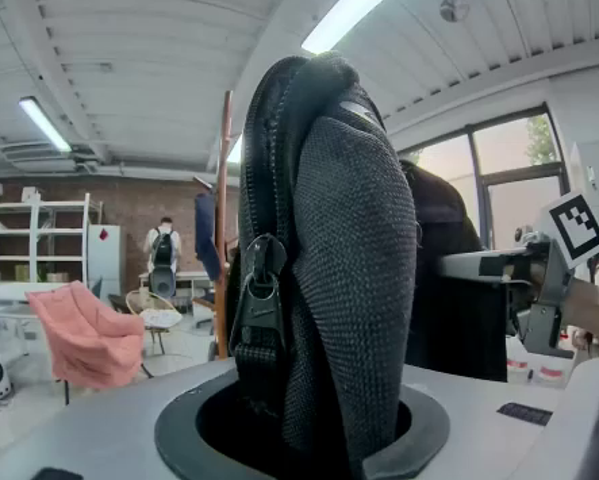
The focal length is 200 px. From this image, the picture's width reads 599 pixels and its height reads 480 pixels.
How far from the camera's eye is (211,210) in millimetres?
596

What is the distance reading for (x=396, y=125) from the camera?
2.368m

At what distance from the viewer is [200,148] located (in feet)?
10.047

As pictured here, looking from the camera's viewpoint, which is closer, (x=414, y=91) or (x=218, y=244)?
(x=218, y=244)

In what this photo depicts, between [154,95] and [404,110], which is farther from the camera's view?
[404,110]

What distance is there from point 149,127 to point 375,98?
9.785 feet

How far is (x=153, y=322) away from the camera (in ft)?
5.013

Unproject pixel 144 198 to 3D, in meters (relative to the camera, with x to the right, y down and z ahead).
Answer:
(-2.849, -0.811, 3.195)

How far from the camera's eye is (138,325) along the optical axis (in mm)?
1299

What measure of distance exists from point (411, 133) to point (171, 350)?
155.29 inches

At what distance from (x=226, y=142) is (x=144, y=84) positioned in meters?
2.108

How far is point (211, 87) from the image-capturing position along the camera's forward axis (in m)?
1.834

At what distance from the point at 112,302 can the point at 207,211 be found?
1969 mm

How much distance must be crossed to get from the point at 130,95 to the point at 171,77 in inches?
23.60

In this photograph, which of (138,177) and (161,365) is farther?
(138,177)

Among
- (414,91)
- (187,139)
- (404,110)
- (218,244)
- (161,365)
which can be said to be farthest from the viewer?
(187,139)

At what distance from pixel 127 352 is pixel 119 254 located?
7.361 feet

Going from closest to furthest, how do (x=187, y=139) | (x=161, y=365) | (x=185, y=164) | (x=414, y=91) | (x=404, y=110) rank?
(x=161, y=365)
(x=414, y=91)
(x=404, y=110)
(x=187, y=139)
(x=185, y=164)

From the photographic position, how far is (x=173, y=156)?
319.1 centimetres

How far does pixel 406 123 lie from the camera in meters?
2.273

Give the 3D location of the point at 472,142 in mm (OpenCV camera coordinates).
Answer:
(2052, -1184, 1913)

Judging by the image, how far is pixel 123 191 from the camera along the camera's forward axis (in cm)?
299.8

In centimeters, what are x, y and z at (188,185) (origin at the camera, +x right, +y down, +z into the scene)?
(-215.4, -108.2, 365.2)
